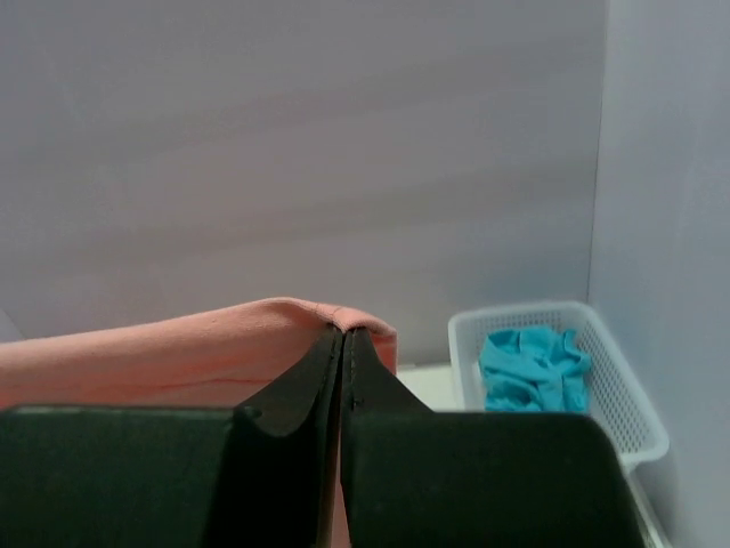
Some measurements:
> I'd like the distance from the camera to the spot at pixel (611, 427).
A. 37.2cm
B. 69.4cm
B
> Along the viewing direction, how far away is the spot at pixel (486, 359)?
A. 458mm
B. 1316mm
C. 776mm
C
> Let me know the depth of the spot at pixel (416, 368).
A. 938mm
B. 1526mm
A
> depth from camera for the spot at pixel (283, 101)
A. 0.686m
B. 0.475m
A
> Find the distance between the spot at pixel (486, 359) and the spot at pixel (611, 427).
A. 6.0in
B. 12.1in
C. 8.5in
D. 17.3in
C
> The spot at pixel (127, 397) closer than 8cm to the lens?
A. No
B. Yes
A
